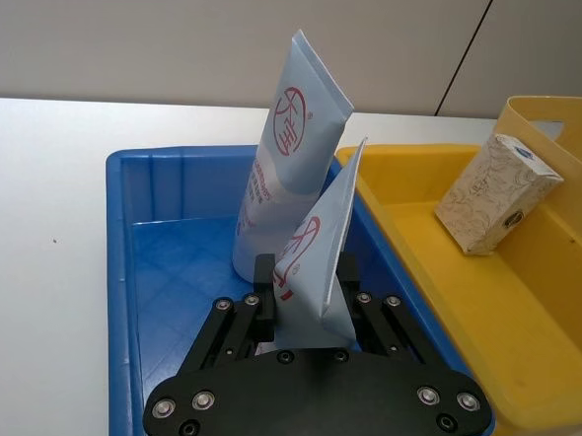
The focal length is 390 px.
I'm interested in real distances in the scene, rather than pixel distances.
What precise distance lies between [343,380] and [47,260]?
270mm

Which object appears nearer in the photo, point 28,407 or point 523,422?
point 523,422

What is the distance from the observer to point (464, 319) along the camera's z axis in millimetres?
326

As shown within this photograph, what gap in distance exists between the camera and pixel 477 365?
8.34 inches

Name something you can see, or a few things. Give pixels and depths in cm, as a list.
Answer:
- pouch [317,244]: 14.9 cm
- tube [284,151]: 22.8 cm
- blue tray [125,231]: 24.6 cm

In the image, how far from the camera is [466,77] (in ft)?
1.96

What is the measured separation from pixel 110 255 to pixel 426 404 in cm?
19.1

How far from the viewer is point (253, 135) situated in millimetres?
472

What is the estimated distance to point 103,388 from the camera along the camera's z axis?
24.1 cm

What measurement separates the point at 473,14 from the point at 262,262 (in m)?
0.52

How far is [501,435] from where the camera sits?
20.2 centimetres

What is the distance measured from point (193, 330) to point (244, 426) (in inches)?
7.31

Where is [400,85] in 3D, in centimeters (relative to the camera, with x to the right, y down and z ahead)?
(16.2, -19.6, 57.4)

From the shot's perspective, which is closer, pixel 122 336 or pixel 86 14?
pixel 122 336

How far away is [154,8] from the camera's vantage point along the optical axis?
0.41 meters

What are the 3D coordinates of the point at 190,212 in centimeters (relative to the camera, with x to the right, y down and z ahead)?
(-8.8, -0.5, 34.4)

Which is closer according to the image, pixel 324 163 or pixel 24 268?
pixel 324 163

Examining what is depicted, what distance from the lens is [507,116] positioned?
1.260 feet
